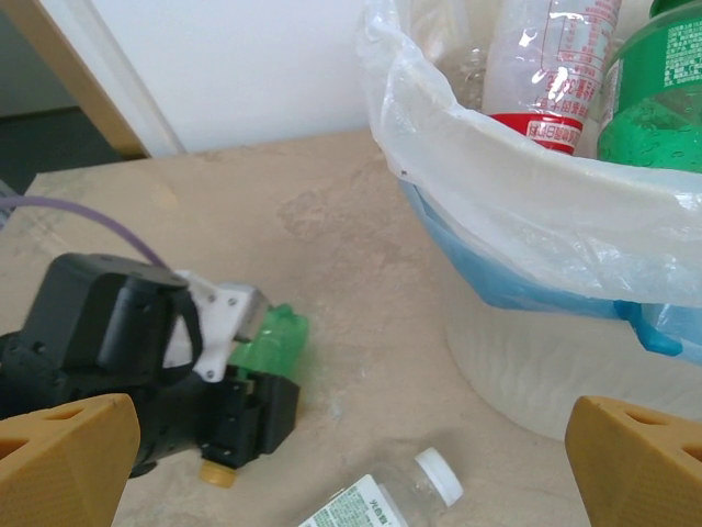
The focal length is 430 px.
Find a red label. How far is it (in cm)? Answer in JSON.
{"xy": [540, 129], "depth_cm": 18.6}
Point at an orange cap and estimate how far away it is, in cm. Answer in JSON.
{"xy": [216, 475], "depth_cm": 31.4}
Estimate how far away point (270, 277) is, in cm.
50.0
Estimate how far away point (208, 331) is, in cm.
31.6
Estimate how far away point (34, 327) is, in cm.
21.6
